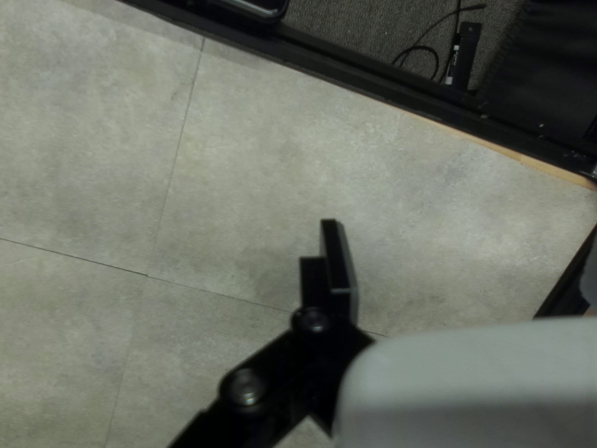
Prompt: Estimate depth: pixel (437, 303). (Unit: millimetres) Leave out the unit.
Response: 346

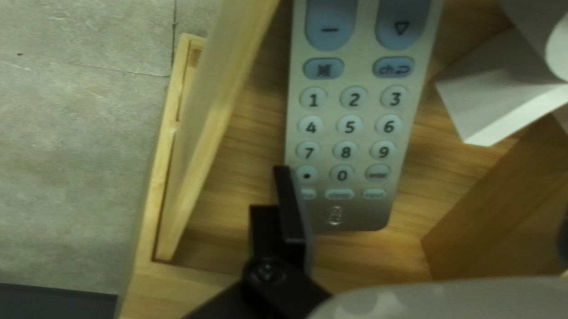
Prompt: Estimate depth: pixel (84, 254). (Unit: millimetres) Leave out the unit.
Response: 454

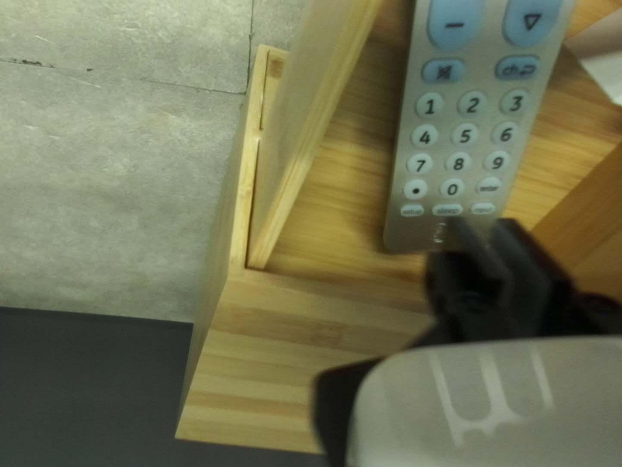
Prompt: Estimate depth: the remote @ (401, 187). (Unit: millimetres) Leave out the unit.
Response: 183

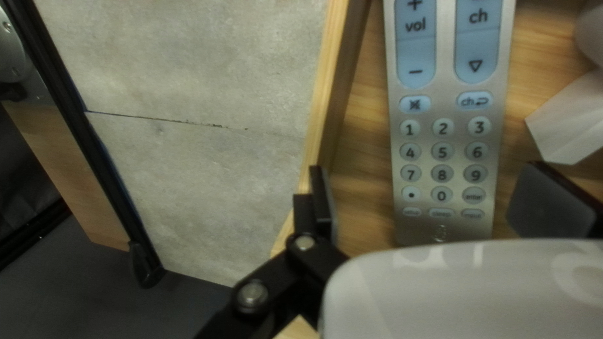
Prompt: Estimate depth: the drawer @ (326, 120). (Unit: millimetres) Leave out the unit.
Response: 139

